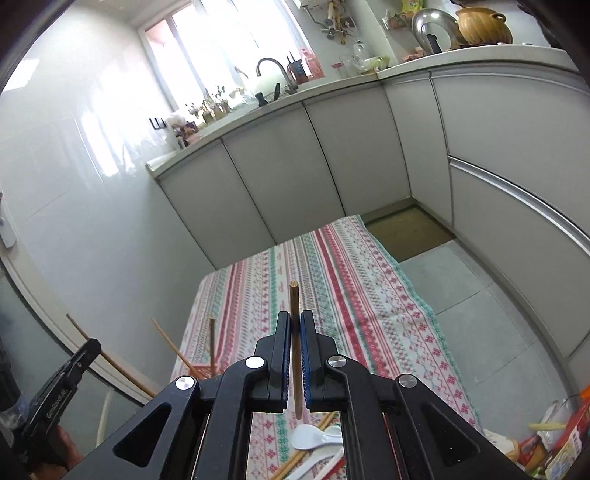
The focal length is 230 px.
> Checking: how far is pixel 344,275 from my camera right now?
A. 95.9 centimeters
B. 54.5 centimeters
B
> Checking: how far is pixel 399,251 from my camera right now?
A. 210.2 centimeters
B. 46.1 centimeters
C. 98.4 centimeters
C
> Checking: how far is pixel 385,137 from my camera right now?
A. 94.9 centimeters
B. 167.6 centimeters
A
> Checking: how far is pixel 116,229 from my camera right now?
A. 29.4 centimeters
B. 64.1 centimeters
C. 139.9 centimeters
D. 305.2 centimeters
B
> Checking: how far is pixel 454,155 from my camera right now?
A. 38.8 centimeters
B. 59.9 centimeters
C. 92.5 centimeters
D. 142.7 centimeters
B
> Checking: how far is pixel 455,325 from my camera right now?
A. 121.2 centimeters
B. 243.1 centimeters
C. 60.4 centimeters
C
